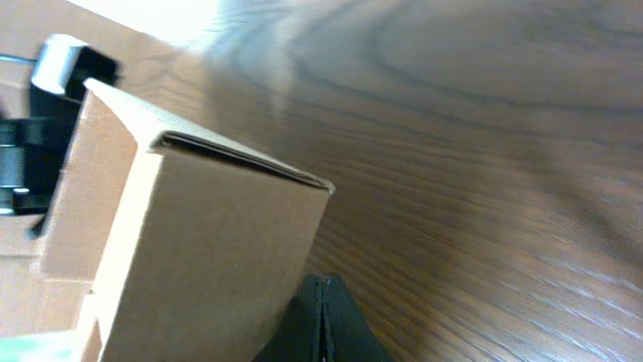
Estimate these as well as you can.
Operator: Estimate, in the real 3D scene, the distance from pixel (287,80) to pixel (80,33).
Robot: approx. 77 cm
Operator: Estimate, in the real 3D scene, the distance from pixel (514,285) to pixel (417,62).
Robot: approx. 12 cm
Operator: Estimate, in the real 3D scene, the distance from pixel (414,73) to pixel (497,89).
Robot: approx. 5 cm
